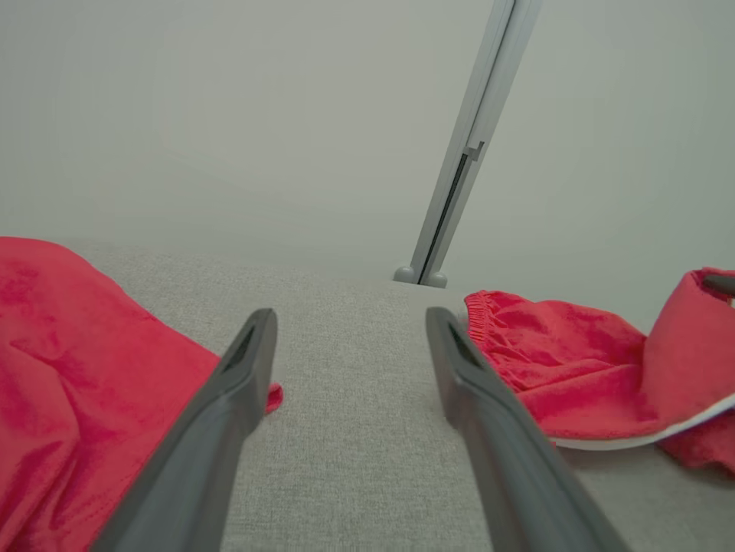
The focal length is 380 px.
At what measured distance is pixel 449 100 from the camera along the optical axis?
0.630 meters

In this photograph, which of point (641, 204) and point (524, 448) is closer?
point (524, 448)

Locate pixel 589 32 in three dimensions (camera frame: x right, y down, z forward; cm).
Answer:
(34.8, -38.2, 59.4)

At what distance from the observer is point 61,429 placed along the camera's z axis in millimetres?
156

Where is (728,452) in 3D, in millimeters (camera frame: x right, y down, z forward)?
(242, 118, 239)

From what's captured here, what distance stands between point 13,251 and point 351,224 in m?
0.531

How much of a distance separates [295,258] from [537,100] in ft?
1.664

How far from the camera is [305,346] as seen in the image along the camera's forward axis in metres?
0.283

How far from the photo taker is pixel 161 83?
1.901 feet

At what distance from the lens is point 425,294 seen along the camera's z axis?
429mm

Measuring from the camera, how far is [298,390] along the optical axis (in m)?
0.241

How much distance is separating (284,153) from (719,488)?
2.163 feet

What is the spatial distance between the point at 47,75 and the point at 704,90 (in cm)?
107.5

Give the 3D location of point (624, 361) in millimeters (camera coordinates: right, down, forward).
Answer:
(213, 71, 308)

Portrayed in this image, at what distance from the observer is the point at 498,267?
78.6cm

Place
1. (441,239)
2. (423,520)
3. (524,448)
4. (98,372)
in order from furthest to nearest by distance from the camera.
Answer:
(441,239) → (98,372) → (423,520) → (524,448)

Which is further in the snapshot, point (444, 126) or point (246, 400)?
point (444, 126)

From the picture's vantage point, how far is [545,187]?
710 mm

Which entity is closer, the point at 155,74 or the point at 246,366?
the point at 246,366

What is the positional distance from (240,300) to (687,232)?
2.952 ft

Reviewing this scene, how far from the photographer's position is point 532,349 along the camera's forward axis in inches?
12.56

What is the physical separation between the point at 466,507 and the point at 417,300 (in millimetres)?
227

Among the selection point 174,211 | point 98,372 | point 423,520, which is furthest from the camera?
point 174,211
